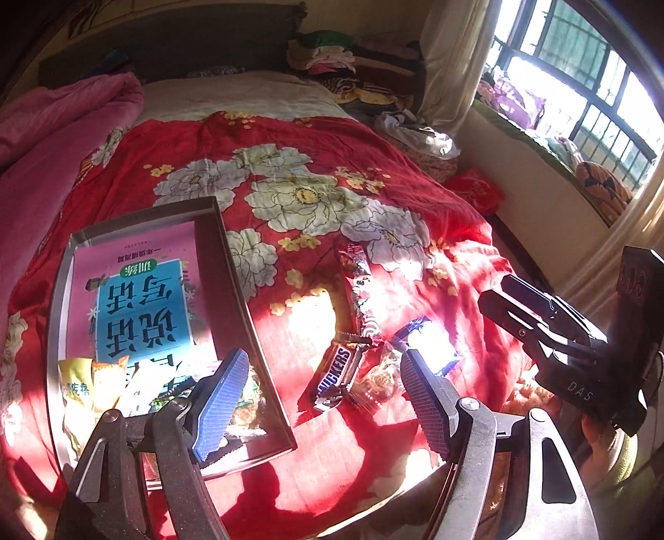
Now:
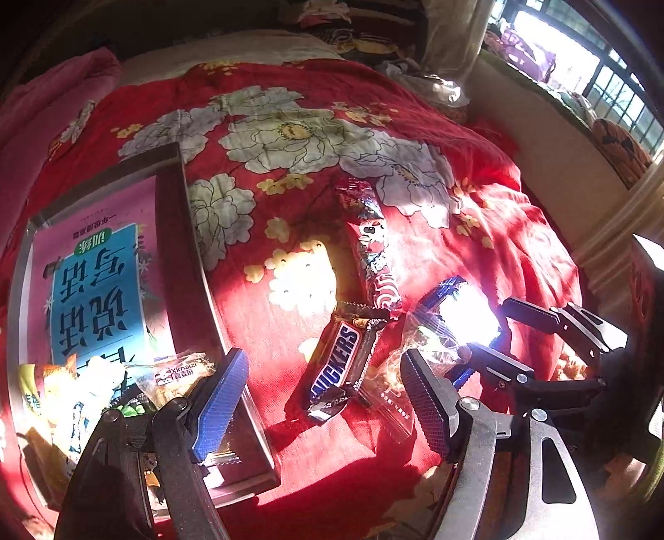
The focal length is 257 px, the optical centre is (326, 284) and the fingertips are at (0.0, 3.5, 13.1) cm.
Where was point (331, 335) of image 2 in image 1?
[331, 354]
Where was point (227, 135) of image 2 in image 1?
[251, 193]
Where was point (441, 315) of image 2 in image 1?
[408, 343]
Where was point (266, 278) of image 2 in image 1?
[286, 313]
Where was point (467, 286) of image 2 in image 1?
[431, 324]
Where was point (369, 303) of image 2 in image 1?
[358, 333]
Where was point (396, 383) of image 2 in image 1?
[376, 385]
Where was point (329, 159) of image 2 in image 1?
[332, 224]
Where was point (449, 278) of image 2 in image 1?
[418, 318]
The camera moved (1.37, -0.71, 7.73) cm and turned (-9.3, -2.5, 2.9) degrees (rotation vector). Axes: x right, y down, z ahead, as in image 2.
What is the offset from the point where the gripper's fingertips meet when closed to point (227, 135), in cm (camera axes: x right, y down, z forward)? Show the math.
Match in image 1: (251, 193)
Lens distortion: too large to triangulate
Estimated depth ≈ 24.7 cm
Right of the camera ≈ -11.6 cm
Down from the camera ≈ -17.4 cm
From the fingertips = (right, down, depth) - fingertips = (-11.6, -17.4, 24.7) - (0.0, 3.5, 13.1) = (-11.6, -20.9, 11.6) cm
Between the fingers? no
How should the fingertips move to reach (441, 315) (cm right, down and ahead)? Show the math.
Match in image 1: (408, 343)
Lens distortion: too large to triangulate
Estimated depth ≈ 16.1 cm
Right of the camera ≈ 7.8 cm
Down from the camera ≈ 2.1 cm
From the fingertips = (right, down, depth) - fingertips = (7.8, 2.1, 16.1) - (0.0, 3.5, 13.1) = (7.8, -1.4, 3.0) cm
Between the fingers? no
